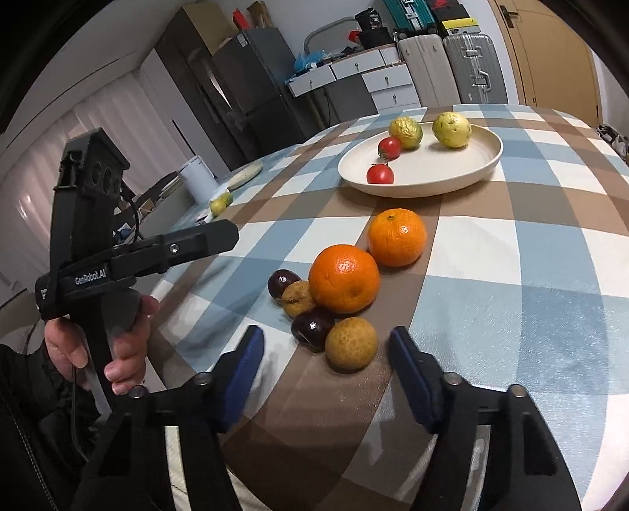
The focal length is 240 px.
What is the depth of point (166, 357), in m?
0.20
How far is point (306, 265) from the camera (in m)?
0.21
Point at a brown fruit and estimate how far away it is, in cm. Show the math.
Position in the image: (352, 339)
Opposite edges: (351, 317), (351, 370)
Apparent size = 370 - 317 = 53 px
Physical size ~ 2.7 cm
Distance = focal length * physical size / apparent size = 240 * 2.7 / 53 = 12.2 cm
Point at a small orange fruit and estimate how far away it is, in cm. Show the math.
Position in the image: (344, 277)
Opposite edges: (313, 263), (376, 295)
Apparent size = sqrt((376 - 313)**2 + (295 - 263)**2) = 71 px
Physical size ~ 4.1 cm
Distance = focal length * physical size / apparent size = 240 * 4.1 / 71 = 13.9 cm
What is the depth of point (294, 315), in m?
0.16
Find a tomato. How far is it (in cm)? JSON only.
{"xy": [381, 174], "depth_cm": 21.9}
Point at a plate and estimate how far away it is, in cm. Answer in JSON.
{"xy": [433, 169], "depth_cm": 23.2}
